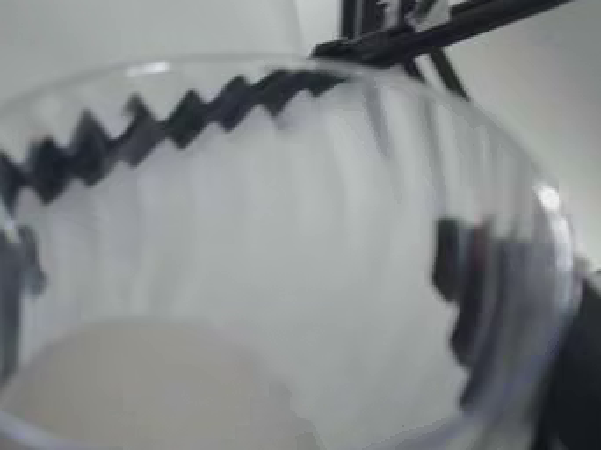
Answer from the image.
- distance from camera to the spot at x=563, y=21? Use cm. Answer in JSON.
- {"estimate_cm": 250.4}
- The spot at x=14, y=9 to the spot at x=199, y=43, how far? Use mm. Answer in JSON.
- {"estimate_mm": 127}
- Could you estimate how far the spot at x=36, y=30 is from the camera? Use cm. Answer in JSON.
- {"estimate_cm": 75.6}
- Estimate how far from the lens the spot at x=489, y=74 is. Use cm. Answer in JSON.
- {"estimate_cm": 250.2}
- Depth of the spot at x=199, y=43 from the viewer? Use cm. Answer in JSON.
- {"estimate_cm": 77.3}
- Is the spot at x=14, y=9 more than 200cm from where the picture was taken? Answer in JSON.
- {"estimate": false}
